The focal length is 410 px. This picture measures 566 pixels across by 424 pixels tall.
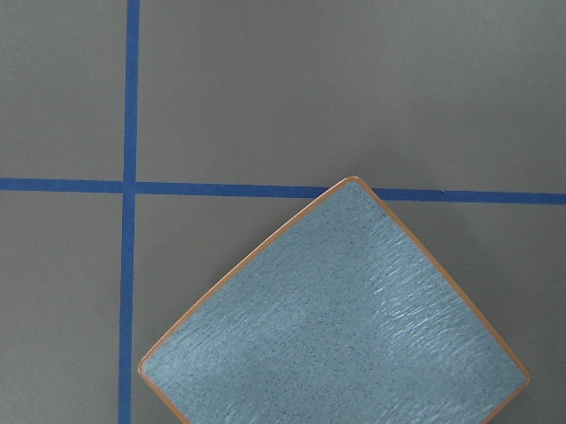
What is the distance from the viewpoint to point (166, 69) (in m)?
0.35

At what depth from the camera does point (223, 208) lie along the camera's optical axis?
0.35 meters

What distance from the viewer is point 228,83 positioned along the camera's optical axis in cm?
35.0

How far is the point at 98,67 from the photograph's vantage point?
1.119 ft

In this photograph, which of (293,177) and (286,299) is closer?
(286,299)

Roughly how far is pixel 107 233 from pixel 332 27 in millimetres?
261

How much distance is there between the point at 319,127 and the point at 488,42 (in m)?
0.17

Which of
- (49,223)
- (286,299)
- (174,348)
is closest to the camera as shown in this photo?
(174,348)

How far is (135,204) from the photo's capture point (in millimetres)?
345

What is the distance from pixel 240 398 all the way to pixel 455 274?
21.3 cm

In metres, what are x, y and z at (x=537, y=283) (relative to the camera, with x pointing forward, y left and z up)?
(0.373, -0.232, -0.063)

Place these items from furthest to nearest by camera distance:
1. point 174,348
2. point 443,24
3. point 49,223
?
point 443,24
point 49,223
point 174,348

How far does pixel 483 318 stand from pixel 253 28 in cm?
29.8

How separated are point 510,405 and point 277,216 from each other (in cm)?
27.4

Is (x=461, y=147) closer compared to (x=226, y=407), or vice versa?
(x=226, y=407)

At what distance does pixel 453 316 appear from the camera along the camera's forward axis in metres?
0.31

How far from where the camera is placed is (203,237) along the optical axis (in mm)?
350

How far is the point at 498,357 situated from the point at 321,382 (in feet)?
0.44

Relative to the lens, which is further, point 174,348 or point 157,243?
point 157,243

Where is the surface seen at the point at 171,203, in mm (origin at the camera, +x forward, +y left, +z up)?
(347, 95, 9)

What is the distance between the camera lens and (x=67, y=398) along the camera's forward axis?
0.34m

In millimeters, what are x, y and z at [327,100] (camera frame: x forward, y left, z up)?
(357, -39, 99)

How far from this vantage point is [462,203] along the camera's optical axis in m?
0.37
